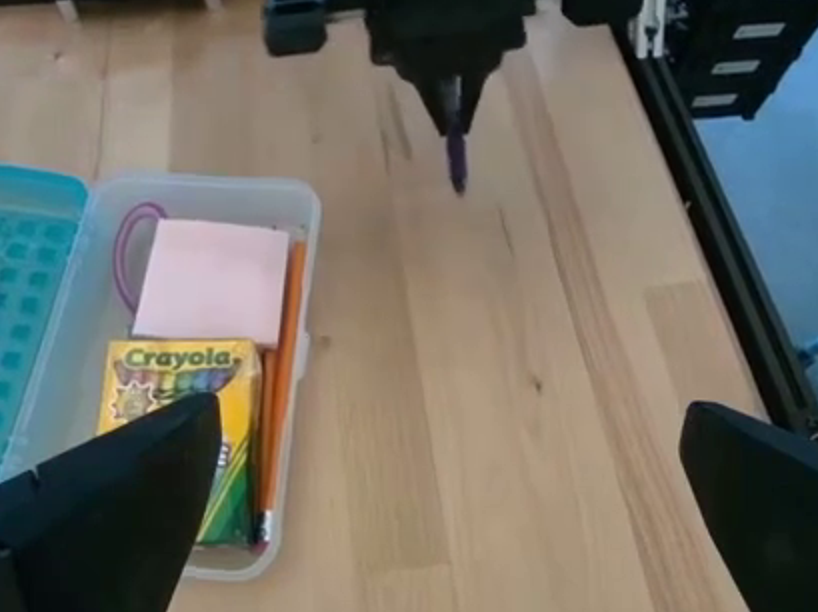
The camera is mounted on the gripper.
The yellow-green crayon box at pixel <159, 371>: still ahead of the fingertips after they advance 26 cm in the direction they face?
Nope
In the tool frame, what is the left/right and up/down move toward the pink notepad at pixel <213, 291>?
10.8 cm to the left; 4.9 cm down
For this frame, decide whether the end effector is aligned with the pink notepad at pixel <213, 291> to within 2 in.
Nope
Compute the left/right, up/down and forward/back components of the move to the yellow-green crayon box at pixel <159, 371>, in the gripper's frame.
12.2 cm to the left; 7.3 cm down; 18.4 cm forward
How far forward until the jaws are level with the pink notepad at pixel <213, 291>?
23.6 cm
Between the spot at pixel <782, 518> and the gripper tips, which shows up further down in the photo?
The spot at pixel <782, 518>
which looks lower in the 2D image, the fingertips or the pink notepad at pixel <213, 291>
The fingertips
